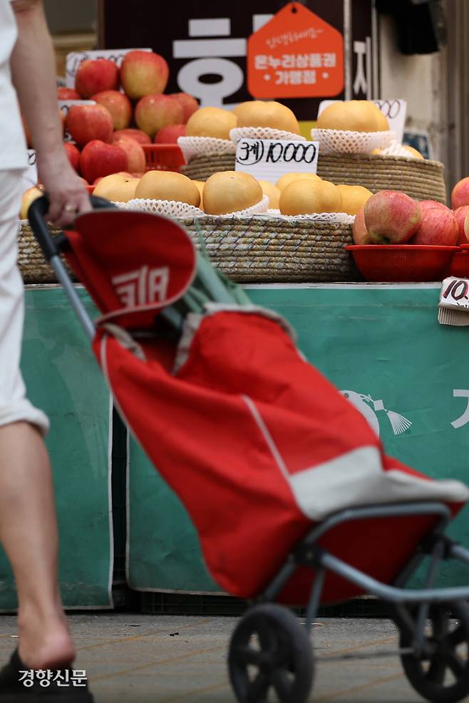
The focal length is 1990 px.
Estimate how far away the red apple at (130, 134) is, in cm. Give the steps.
Edges: (114, 132), (151, 141)
True size ≈ 17.6 cm
Size in the image = sqrt((151 - 114)^2 + (141 - 132)^2) = 38 px
Distance = focal length * true size / size in the image = 1990 * 17.6 / 38 = 921.7 cm
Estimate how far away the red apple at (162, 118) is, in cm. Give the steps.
Edges: (134, 115), (184, 115)
True size ≈ 23.7 cm
Size in the image = 184 - 134 = 50 px
Distance = focal length * true size / size in the image = 1990 * 23.7 / 50 = 943.3 cm
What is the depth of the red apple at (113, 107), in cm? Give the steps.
Edges: (102, 91), (127, 127)
True size ≈ 21.1 cm
Size in the image = sqrt((127 - 102)^2 + (127 - 91)^2) = 44 px
Distance = focal length * true size / size in the image = 1990 * 21.1 / 44 = 954.3 cm
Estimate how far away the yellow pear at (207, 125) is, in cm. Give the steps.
Edges: (188, 120), (236, 124)
True size ≈ 17.9 cm
Size in the image = sqrt((236 - 188)^2 + (124 - 120)^2) = 48 px
Distance = focal length * true size / size in the image = 1990 * 17.9 / 48 = 742.1 cm
